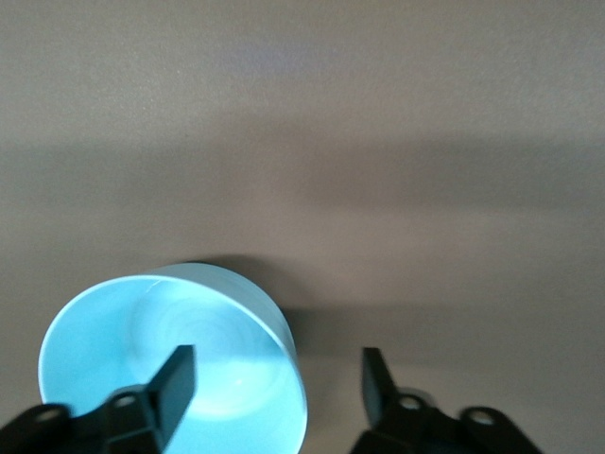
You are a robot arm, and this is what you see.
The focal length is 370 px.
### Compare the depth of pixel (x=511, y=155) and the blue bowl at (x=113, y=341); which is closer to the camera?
pixel (x=511, y=155)

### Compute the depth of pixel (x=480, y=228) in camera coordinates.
approximately 16.9 centimetres

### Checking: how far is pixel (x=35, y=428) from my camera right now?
approximately 9.7 centimetres

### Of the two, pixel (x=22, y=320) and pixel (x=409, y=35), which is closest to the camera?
pixel (x=409, y=35)

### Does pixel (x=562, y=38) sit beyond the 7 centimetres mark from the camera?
yes

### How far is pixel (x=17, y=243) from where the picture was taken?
approximately 18.9 centimetres

